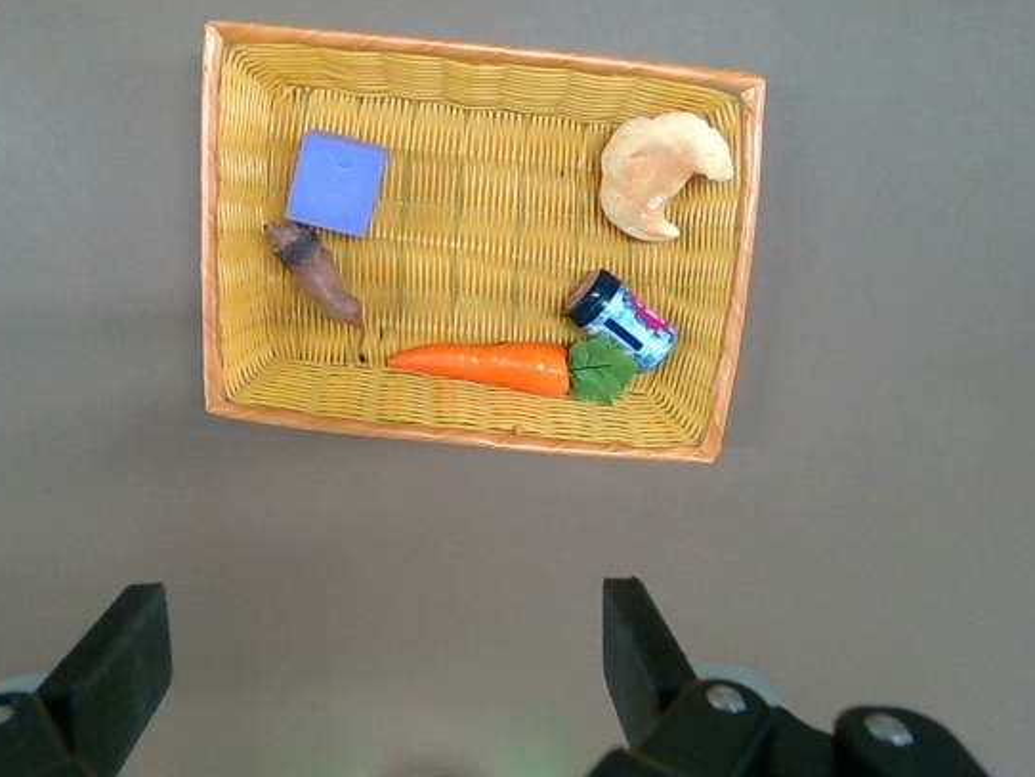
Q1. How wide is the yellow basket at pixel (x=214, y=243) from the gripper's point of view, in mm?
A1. approximately 395 mm

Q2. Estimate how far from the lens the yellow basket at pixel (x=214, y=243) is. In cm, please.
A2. approximately 52.8 cm

